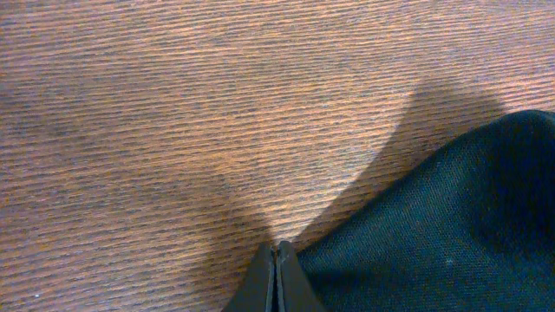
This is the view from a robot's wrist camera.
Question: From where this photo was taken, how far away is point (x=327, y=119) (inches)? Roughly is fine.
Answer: Close to 4 in.

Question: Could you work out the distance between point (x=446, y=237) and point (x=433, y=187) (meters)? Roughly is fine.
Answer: 0.02 m

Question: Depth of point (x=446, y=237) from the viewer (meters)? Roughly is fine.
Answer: 0.10 m.

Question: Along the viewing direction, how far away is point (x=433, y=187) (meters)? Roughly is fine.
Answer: Somewhere near 0.10 m.

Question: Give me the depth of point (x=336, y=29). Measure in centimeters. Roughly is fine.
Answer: 11 cm, roughly.

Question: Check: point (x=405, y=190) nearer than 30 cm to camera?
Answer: yes

